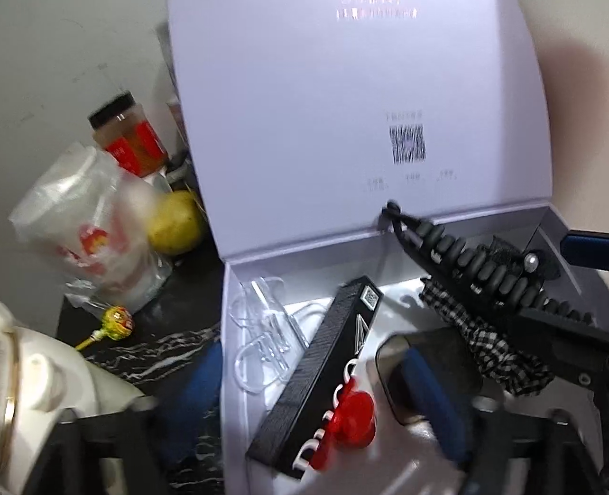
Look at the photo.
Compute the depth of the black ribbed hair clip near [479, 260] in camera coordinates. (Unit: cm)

11cm

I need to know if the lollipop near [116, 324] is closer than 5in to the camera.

No

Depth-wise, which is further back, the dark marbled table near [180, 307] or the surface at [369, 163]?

The dark marbled table near [180, 307]

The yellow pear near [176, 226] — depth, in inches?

9in

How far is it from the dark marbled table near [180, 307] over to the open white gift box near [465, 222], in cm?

22cm

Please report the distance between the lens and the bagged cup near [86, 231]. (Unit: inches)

7in

